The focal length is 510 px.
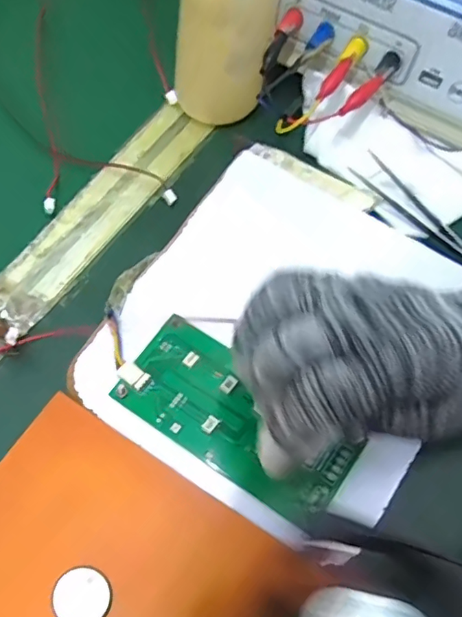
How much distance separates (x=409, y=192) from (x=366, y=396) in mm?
226

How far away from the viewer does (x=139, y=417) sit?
0.923 feet

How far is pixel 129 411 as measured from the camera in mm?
283

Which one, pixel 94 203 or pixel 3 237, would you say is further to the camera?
pixel 3 237

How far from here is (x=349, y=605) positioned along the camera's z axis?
0.17 metres

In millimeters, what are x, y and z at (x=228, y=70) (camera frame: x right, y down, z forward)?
(-6, -152, 384)

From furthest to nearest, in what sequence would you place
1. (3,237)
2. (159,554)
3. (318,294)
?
(3,237)
(159,554)
(318,294)

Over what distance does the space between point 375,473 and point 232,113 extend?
27.0 cm

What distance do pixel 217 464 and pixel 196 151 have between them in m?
0.24

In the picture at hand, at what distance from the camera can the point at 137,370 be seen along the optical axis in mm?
289

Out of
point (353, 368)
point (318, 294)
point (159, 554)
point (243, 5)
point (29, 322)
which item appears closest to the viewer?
point (353, 368)

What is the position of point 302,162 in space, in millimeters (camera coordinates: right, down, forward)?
(47, -97, 401)

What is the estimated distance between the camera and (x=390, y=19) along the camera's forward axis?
38.5 cm

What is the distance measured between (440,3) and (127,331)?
0.27 metres

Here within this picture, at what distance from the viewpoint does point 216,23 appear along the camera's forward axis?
366mm

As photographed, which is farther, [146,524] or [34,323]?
[34,323]

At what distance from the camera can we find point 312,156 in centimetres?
40.8

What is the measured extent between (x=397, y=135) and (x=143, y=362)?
0.24 m

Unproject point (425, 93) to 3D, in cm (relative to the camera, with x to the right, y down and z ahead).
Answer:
(12.7, -13.7, 40.4)

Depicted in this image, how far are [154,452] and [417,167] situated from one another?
0.880ft

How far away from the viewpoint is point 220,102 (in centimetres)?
40.4

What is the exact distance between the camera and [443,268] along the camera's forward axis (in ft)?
1.18

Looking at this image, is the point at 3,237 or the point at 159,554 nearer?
the point at 159,554
